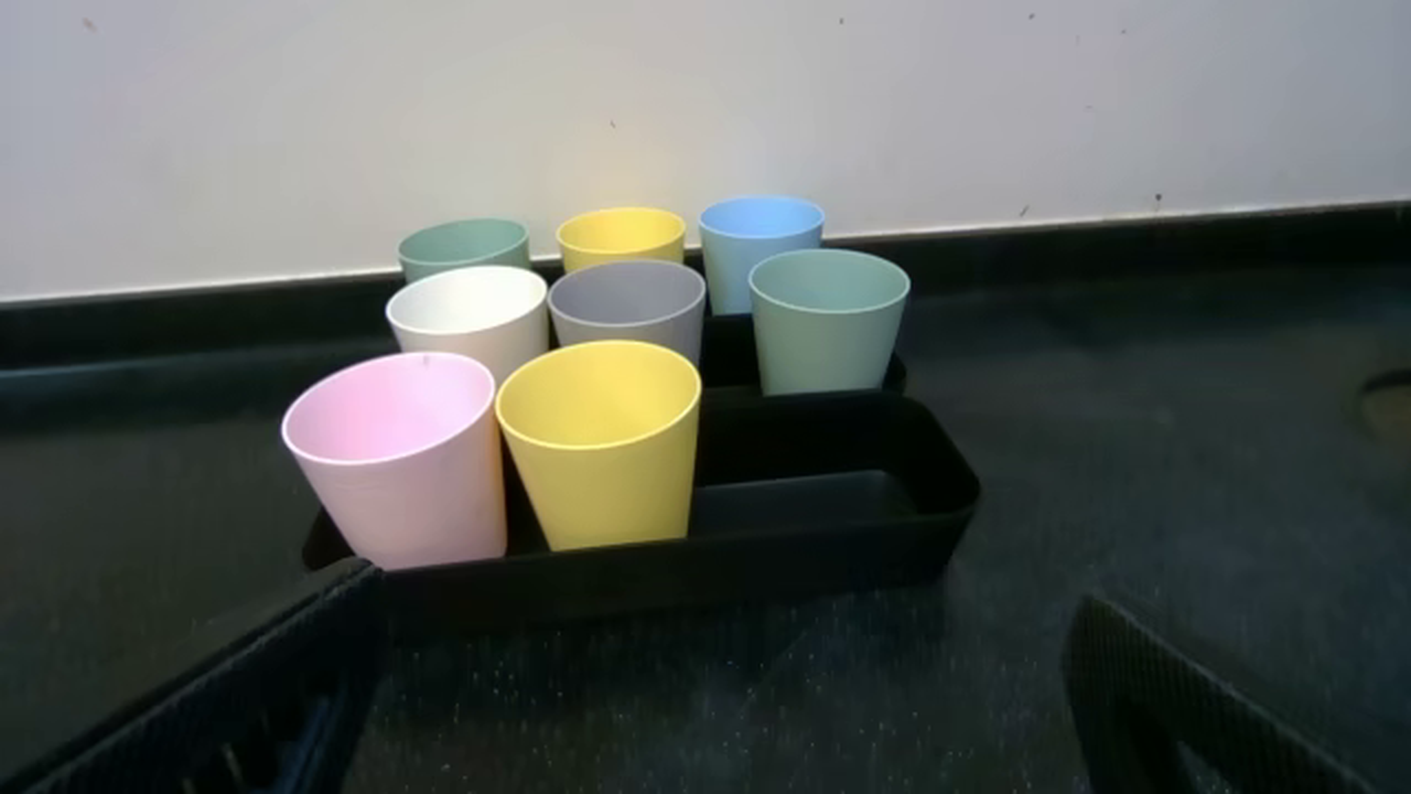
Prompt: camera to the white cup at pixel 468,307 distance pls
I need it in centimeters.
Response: 36.3 centimeters

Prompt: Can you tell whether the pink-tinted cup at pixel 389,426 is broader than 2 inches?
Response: yes

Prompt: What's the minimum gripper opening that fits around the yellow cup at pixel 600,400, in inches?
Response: 2.5 inches

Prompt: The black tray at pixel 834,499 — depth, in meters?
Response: 0.334 meters

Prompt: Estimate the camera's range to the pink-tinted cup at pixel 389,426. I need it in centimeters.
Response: 28.4 centimeters

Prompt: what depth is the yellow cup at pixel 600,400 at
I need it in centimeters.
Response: 29.9 centimeters

